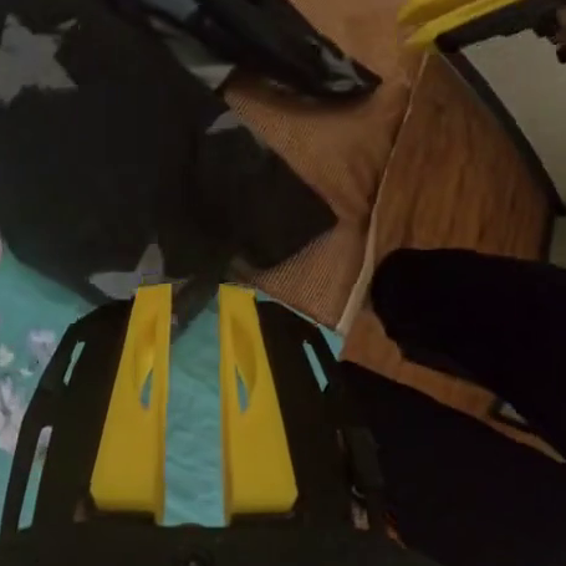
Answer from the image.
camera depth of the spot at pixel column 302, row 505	6.2 cm
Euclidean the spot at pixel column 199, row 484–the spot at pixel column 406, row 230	115.0 cm
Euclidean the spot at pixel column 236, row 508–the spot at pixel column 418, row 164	141.0 cm
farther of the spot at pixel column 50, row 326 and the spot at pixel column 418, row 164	the spot at pixel column 418, row 164
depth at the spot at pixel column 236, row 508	6.0 cm
